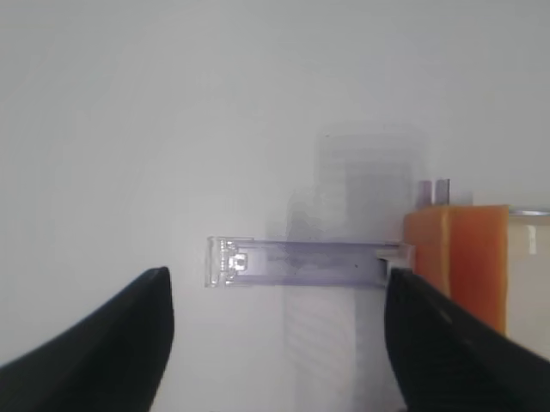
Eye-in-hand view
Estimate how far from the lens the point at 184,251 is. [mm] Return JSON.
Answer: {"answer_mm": 336}
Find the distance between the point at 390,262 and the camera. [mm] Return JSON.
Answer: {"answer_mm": 302}
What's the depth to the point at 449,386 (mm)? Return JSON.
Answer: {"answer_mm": 82}
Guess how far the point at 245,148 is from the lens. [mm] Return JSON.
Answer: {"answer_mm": 339}
